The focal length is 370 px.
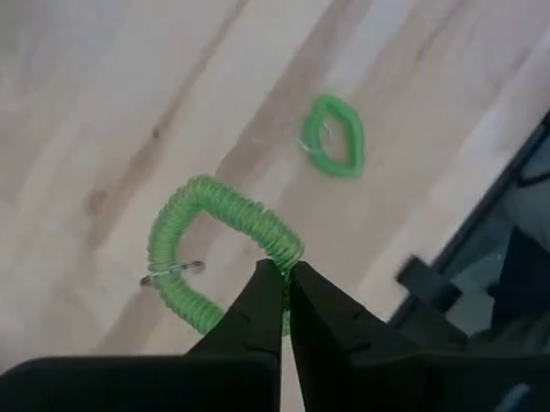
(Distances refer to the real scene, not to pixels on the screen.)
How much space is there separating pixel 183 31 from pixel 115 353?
0.22 metres

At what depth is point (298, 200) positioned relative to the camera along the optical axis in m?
0.27

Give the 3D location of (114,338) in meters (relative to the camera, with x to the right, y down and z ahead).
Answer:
(-0.115, 0.094, 0.254)

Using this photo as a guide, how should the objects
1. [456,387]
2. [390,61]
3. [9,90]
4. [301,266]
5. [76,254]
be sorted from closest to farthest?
[456,387], [301,266], [9,90], [76,254], [390,61]

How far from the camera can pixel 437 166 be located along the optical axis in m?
0.29

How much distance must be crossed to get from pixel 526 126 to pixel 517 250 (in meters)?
0.11

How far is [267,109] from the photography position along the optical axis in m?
0.24

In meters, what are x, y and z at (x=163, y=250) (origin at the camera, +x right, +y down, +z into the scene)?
(-0.037, 0.014, 0.119)

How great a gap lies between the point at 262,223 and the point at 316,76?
162mm

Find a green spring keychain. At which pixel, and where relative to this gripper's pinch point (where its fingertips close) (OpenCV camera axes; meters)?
(211,245), offset (-0.046, 0.007, 0.146)

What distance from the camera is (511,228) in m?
0.32

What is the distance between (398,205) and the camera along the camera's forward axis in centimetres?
28.6

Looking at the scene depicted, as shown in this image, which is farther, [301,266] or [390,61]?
[390,61]

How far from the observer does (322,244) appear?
0.914 ft

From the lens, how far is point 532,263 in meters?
0.34

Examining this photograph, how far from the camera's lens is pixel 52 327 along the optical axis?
0.791 feet

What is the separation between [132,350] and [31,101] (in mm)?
180

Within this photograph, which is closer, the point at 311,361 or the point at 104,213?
the point at 311,361
